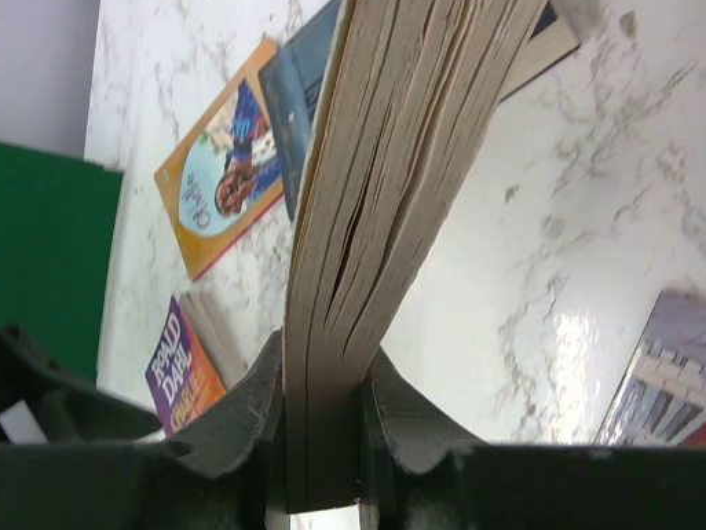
pixel (227, 25) depth (from camera):
52.2 centimetres
relative depth pixel (226, 339) wrt pixel (580, 359):
19.4 centimetres
camera proximity pixel (578, 211) vs pixel (29, 226):
pixel (578, 211)
measured depth of pixel (340, 467):
10.9 centimetres
depth to pixel (141, 424):
32.2 centimetres
